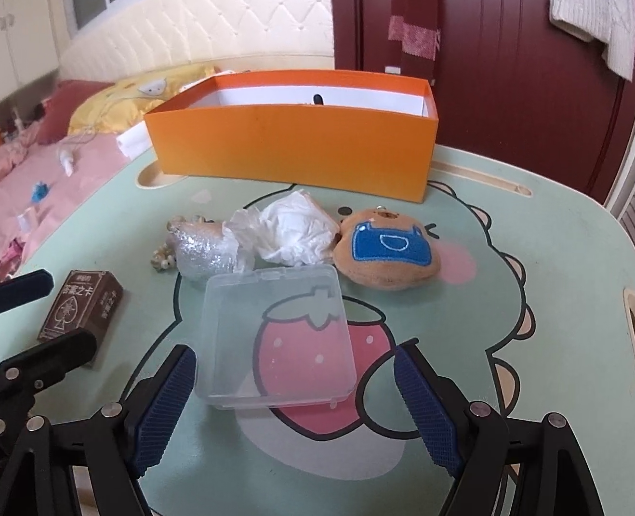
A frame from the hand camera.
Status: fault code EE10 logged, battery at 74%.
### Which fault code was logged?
The logged fault code is EE10.

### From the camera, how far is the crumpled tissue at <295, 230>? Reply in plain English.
Its depth is about 5.6 inches.

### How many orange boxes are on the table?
One

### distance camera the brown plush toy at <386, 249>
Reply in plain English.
Depth: 5.3 inches.

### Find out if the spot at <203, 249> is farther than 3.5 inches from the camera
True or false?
true

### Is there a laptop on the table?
No, there isn't.

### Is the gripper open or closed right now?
The gripper is open, with its two jaws spread apart.

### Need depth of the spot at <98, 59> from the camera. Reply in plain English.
The depth is 36.5 inches.

